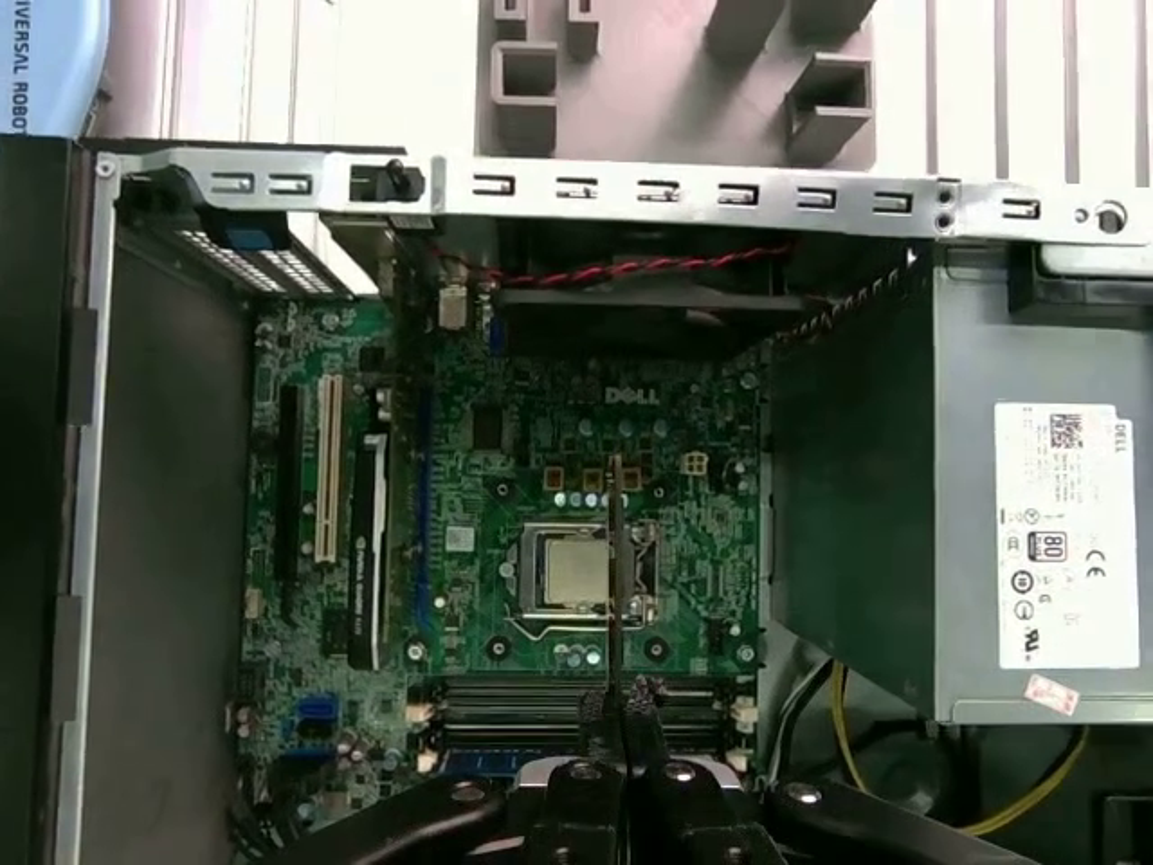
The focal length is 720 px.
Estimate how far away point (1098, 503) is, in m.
0.210
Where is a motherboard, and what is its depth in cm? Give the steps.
Pixel: (426, 595)
Opposite edges: (247, 557), (759, 564)
Size in the image = sqrt((759 - 247)**2 + (564 - 557)**2) = 512 px
Real size ~ 24.3 cm
Distance from the camera = focal length * real size / size in the image = 720 * 24.3 / 512 = 34.2 cm
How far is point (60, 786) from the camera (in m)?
0.181
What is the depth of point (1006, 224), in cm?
19.9
